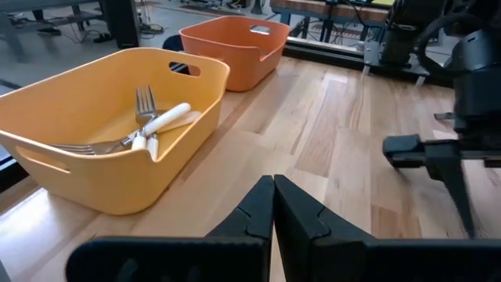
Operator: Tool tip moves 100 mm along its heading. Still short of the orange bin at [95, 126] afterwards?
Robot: Yep.
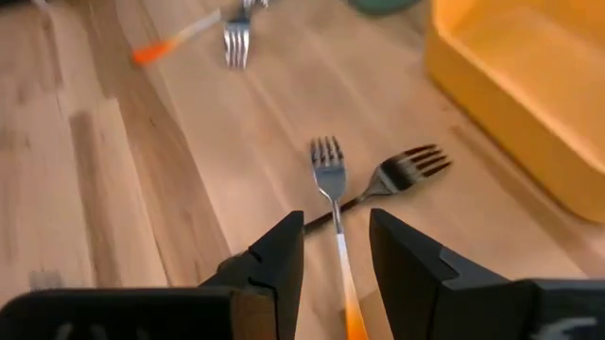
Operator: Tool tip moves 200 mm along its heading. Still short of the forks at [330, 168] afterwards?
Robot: Nope.
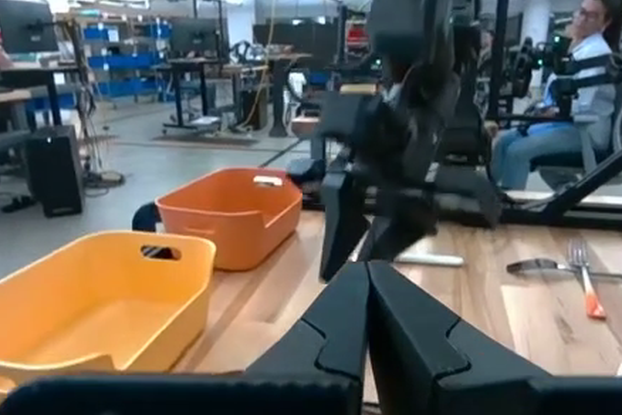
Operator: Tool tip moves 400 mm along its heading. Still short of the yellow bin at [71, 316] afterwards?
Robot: Nope.
